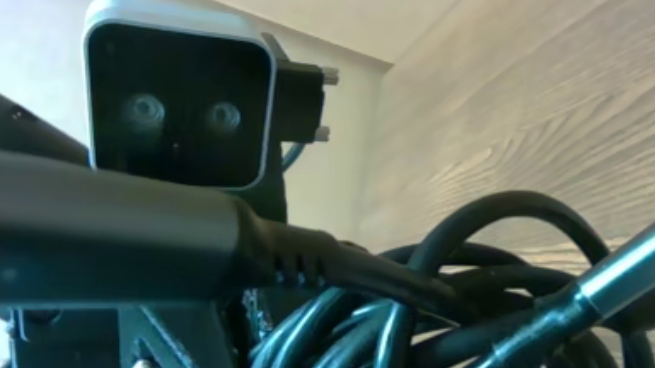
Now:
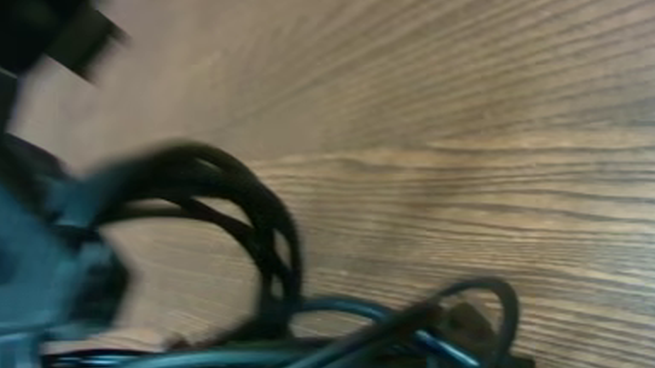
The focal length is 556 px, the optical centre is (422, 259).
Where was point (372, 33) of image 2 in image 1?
[646, 121]
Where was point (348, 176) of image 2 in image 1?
hidden
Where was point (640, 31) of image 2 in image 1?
out of view
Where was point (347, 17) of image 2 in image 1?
[616, 109]
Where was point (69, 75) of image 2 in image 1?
[359, 176]
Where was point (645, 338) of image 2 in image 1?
out of view
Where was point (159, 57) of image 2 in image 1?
[434, 155]
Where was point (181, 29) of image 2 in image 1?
[453, 131]
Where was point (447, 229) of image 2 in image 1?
out of view
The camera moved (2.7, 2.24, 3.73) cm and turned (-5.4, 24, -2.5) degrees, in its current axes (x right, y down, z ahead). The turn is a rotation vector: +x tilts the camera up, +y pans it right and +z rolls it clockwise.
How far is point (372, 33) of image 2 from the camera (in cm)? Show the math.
In image 1: (646, 121)
Lens distortion: small
Without the rotation = (646, 121) rotated by (5.4, -24, 2.5) degrees = (411, 81)
Disparity in y = 81 - 33 = 48 px
Pixels from centre = 81 - 259 = -178 px
Depth = (focal length * move down - pixels from centre * move ahead) / disparity = (556 * 2.24 - (-178) * 3.73) / 48 = (1245.44 - (-663.94)) / 48 = 1909.38 / 48 = 39.8 cm
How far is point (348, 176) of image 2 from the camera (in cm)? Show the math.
In image 1: hidden, so can't triangulate
Estimated depth ~ 38.0 cm
